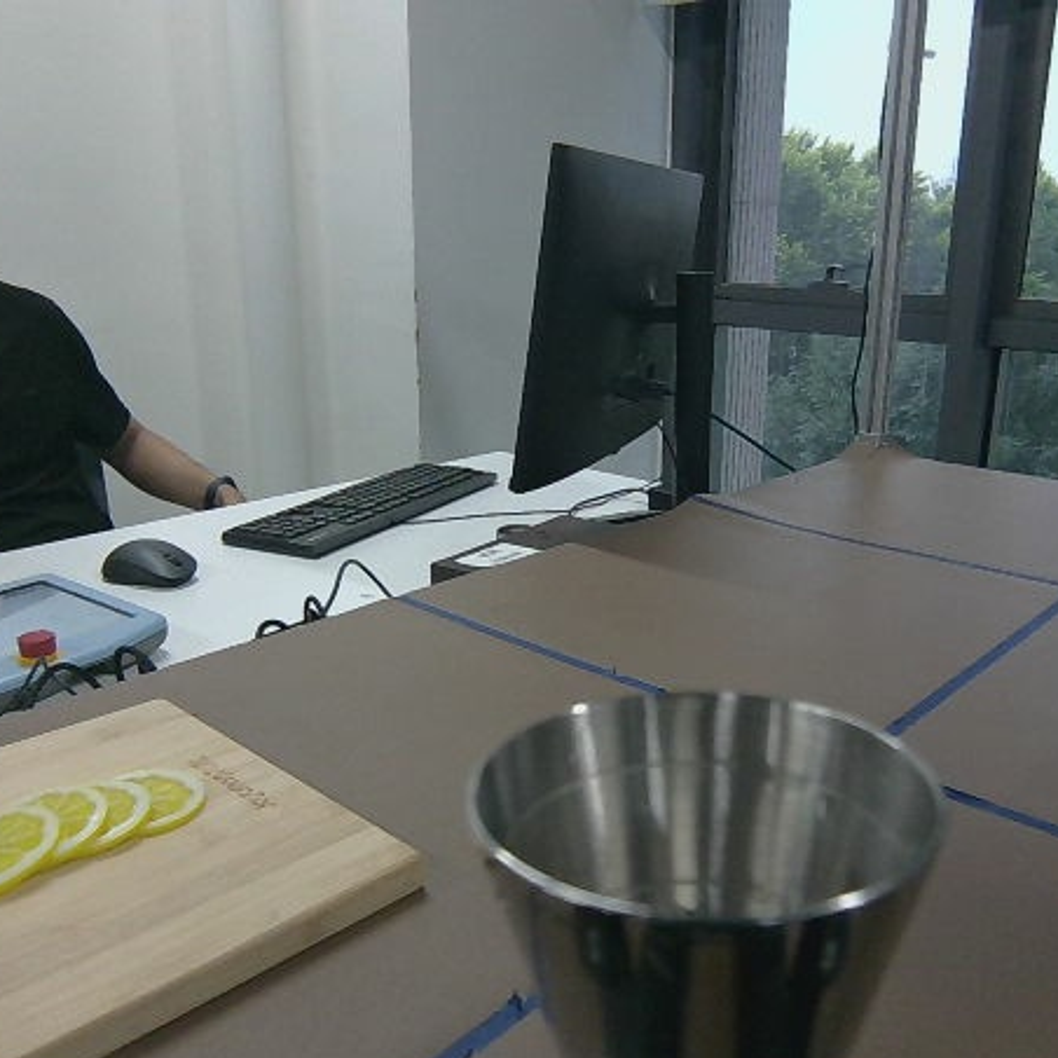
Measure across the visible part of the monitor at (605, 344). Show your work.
Actual span ≈ 31.4 cm
Edges: (591, 464), (628, 160)
Span in pixels = √((628 - 591)² + (464 - 160)²) = 306 px
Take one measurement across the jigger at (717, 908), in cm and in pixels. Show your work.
Actual span ≈ 3.7 cm
Edges: (506, 908), (909, 908)
Span in pixels = 909 - 506 = 403 px
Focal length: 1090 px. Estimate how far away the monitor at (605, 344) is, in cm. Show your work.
Depth = focal length · actual span / span in pixels = 1090 · 31.4 / 306 = 111.8 cm
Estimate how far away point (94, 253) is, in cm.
253.3
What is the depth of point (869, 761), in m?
0.124
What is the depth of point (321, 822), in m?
0.506
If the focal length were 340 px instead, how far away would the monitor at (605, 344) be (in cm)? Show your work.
Depth = focal length · actual span / span in pixels = 340 · 31.4 / 306 = 34.9 cm
